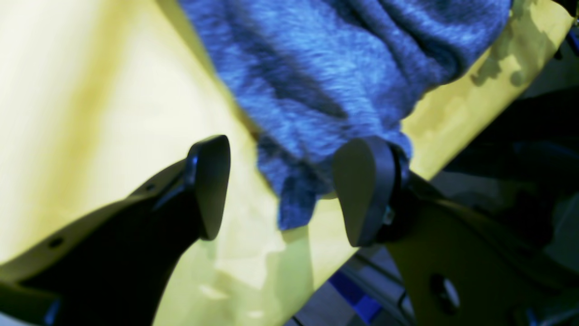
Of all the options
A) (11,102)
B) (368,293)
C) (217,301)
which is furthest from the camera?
(368,293)

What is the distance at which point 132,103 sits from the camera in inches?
5.20

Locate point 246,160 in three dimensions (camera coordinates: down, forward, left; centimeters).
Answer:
(-0.4, 15.6, 3.0)

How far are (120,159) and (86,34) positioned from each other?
0.213 feet

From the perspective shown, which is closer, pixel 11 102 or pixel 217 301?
pixel 11 102

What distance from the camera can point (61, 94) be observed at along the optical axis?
121mm

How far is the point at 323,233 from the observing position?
181 millimetres

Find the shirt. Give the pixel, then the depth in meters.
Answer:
(326, 67), 0.124 meters

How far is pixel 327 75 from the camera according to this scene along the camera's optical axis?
12.4 cm

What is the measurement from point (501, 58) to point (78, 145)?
32.8 cm

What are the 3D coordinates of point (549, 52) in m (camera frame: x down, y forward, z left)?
(-0.115, 0.245, -0.260)

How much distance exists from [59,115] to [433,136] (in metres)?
0.253

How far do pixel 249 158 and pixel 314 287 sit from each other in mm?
109

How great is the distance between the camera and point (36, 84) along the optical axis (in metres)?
0.118

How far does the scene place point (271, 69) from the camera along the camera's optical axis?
135mm

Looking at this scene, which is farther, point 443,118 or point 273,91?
point 443,118

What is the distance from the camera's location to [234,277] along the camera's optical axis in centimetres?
16.2

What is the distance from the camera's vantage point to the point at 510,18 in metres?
0.219
